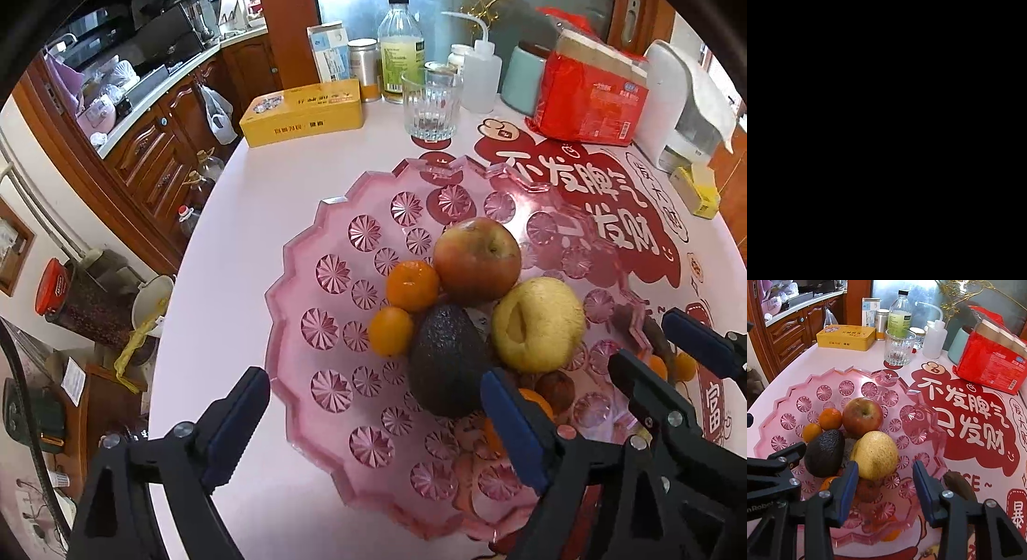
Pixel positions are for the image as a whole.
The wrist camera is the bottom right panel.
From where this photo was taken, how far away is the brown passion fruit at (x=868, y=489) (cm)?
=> 17.4 cm
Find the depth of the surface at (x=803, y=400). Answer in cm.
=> 24.2 cm
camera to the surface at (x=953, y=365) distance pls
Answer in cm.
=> 44.3 cm
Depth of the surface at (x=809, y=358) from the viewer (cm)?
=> 40.1 cm
